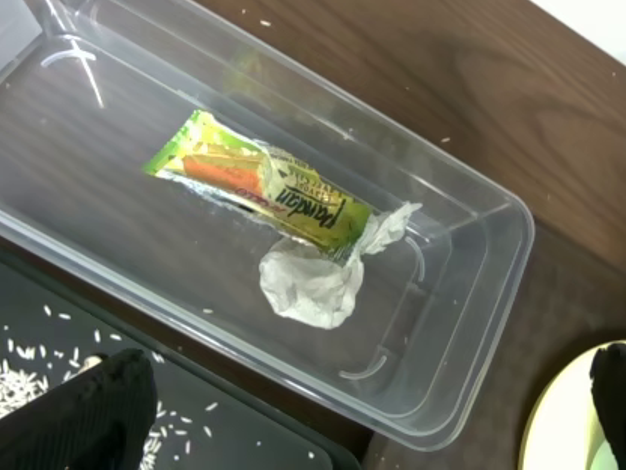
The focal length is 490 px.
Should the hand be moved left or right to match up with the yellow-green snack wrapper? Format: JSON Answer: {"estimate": "left"}
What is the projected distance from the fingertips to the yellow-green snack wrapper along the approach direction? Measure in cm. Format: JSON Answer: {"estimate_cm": 20.6}
